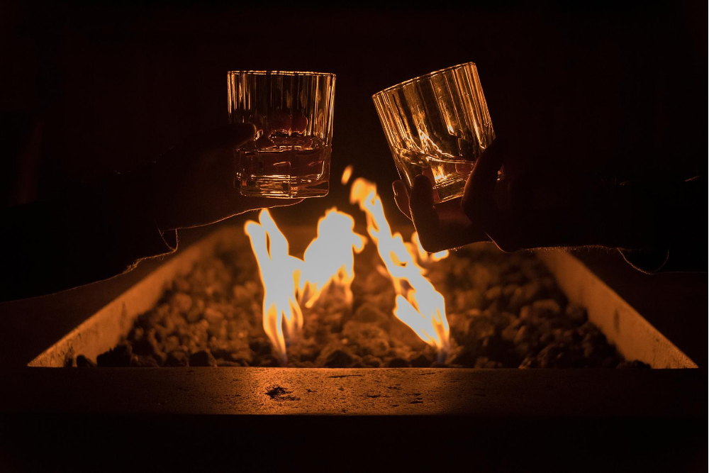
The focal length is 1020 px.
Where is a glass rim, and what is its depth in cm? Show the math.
Position in the image: (279, 73)
Endpoints: (227, 73), (336, 76)
Span in pixels = √((336 - 227)² + (76 - 73)²) = 109 px
True span ≈ 8.3 cm
Distance from the camera = focal length × true span / span in pixels = 1020 × 8.3 / 109 = 77.7 cm
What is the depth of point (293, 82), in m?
0.78
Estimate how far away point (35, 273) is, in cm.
83.9
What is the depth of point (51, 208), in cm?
84.1
